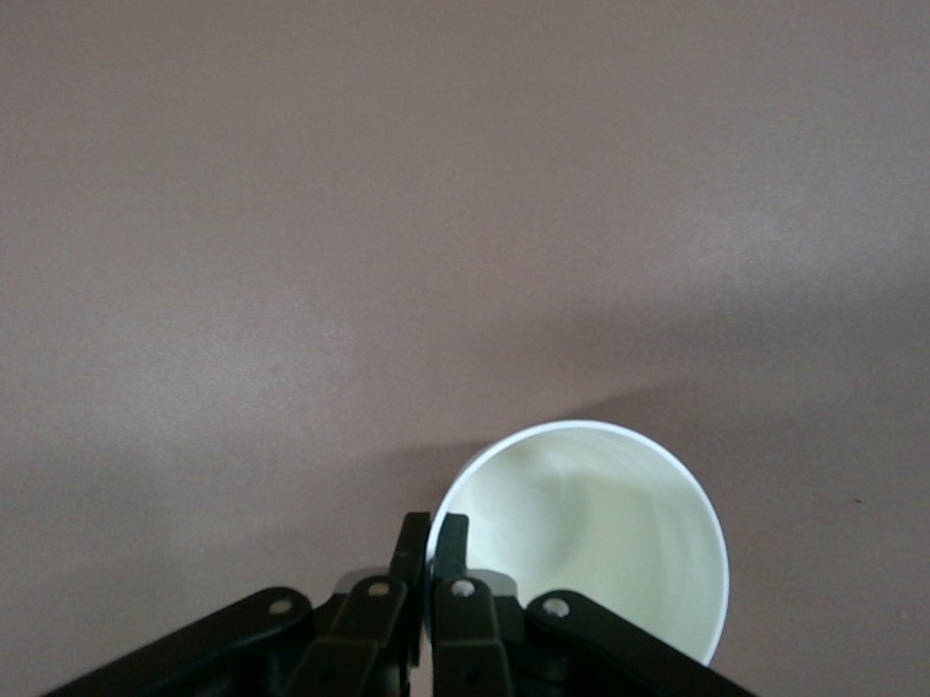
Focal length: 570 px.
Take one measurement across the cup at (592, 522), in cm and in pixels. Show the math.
Actual size: about 7.6 cm
Endpoints: (457, 477), (727, 567)
Apparent size = sqrt((727 - 457)^2 + (567 - 477)^2) = 285 px
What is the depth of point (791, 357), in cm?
22.8
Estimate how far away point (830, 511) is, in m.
0.228
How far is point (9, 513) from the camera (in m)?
0.237
